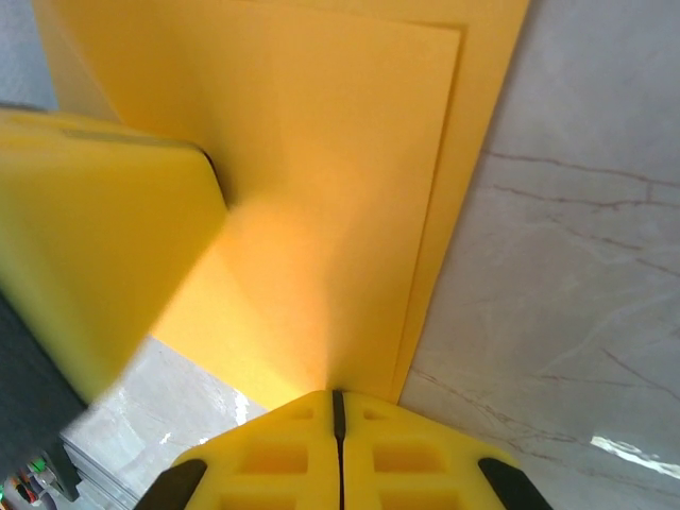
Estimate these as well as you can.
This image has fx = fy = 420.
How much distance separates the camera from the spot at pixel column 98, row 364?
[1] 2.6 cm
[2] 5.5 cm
[2] 5.5 cm
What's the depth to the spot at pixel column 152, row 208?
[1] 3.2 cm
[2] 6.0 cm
[2] 6.0 cm
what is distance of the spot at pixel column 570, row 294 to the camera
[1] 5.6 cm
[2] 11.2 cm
[1] 5.6 cm
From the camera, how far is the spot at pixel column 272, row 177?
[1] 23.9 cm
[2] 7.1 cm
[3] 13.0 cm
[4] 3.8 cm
[2] 7.1 cm
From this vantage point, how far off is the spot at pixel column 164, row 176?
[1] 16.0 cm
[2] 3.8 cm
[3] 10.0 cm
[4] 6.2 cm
[4] 6.2 cm
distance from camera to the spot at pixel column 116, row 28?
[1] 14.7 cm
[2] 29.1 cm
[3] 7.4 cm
[3] 7.4 cm
